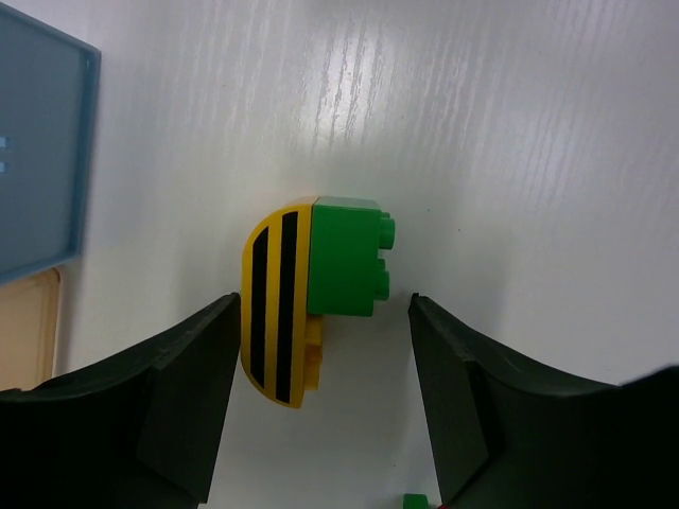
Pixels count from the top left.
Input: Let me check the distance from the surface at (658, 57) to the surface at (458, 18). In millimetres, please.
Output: ~66 mm.
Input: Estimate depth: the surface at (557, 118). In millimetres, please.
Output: ~138 mm.
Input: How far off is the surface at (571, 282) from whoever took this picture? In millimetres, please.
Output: ~149 mm.
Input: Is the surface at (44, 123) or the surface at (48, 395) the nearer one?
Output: The surface at (48, 395).
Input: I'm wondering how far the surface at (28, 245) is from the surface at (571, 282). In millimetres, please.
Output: ~181 mm.
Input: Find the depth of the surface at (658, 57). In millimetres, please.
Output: ~133 mm.
